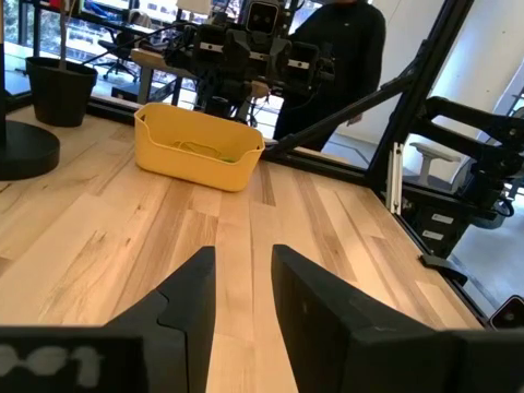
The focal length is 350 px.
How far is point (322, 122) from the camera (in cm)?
70.9
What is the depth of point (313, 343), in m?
0.076
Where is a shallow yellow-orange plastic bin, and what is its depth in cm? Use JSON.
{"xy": [216, 165], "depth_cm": 53.3}
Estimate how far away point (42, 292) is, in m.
0.293
